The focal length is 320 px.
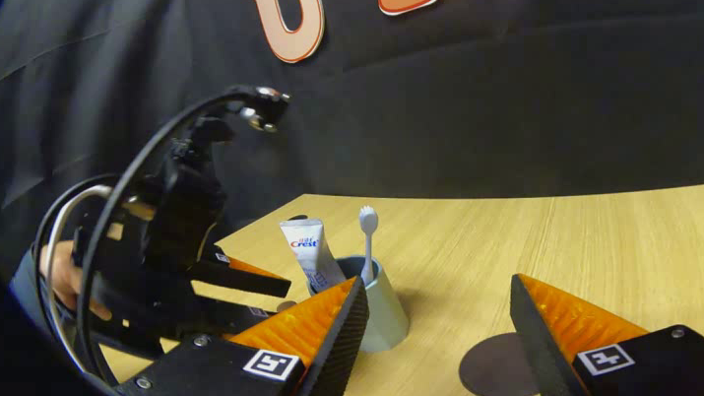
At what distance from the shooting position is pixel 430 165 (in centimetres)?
57.0

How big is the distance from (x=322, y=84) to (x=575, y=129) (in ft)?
1.602

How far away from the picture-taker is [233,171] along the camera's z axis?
0.875 meters

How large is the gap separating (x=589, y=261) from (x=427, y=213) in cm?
32.1

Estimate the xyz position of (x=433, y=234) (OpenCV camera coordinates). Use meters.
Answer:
(0.131, 0.071, 0.506)

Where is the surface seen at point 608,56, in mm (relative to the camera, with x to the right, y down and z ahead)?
(316, -194, 259)

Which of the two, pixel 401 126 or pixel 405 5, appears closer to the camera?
pixel 405 5

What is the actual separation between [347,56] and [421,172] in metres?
0.290

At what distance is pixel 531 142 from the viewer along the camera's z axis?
416 mm

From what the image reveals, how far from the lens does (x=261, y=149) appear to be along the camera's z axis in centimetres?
81.2

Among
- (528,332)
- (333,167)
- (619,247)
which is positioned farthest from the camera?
(333,167)

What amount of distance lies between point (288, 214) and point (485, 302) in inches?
22.11

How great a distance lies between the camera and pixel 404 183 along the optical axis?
64.3 cm

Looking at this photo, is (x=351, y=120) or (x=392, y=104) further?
(x=351, y=120)

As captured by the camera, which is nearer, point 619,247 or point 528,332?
point 528,332

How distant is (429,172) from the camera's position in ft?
1.913

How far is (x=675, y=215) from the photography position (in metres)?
0.261

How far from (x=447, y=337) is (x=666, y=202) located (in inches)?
15.00

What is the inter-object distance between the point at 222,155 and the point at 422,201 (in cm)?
58.8

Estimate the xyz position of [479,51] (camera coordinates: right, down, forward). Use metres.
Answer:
(0.174, -0.234, 0.376)

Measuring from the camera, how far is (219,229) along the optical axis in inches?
39.28

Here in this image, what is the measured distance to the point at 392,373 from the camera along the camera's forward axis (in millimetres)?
278

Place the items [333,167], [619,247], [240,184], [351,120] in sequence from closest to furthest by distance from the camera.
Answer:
[619,247] < [351,120] < [333,167] < [240,184]
